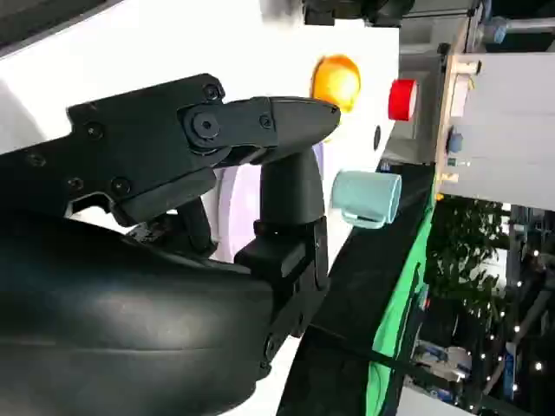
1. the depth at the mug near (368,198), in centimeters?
Roughly 52.0 cm from the viewpoint.
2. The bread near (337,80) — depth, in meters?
The camera is 0.394 m from the bread near (337,80).
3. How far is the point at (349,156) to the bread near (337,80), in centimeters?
I get 21.4 cm.
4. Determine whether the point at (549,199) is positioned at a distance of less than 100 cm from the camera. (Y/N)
N
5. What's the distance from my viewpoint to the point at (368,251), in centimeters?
Close to 99.5 cm.
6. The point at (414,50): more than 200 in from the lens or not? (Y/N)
N
